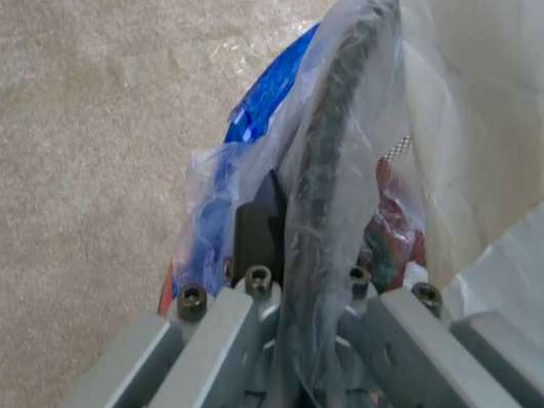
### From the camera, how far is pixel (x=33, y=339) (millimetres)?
420

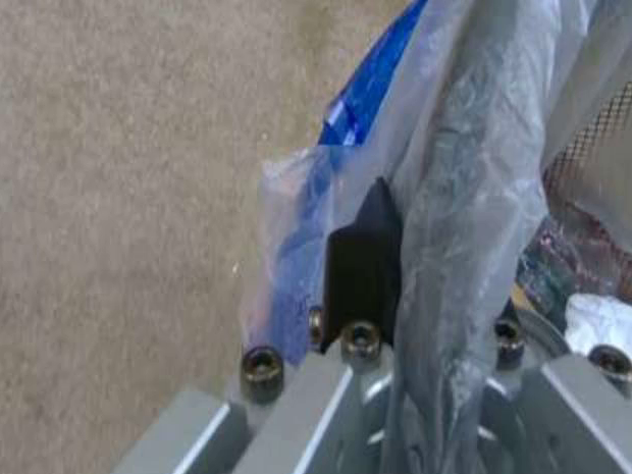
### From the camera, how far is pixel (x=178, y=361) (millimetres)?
465

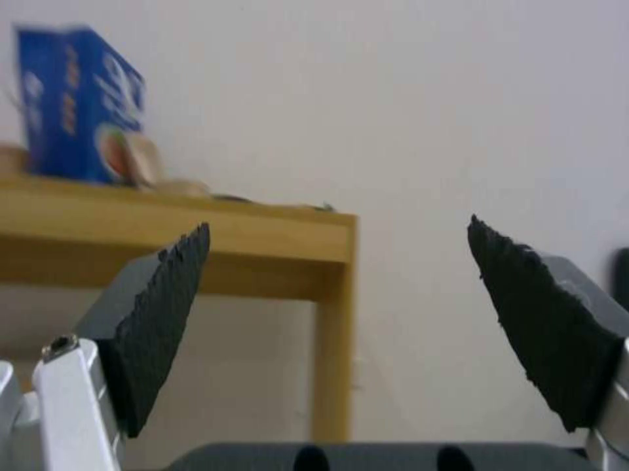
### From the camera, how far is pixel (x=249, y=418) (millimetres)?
1338

